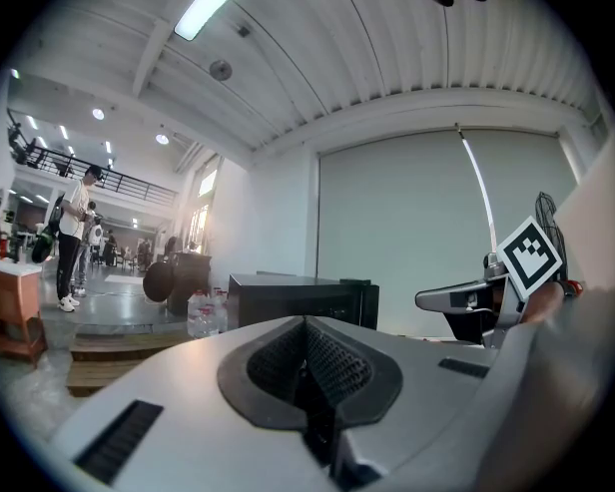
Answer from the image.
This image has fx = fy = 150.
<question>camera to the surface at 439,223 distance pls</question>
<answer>1.19 m</answer>
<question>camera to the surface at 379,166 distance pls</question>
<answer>1.55 m</answer>
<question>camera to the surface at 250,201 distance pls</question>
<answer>2.28 m</answer>
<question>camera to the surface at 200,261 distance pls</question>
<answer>2.02 m</answer>
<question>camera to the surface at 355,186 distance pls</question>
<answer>1.68 m</answer>
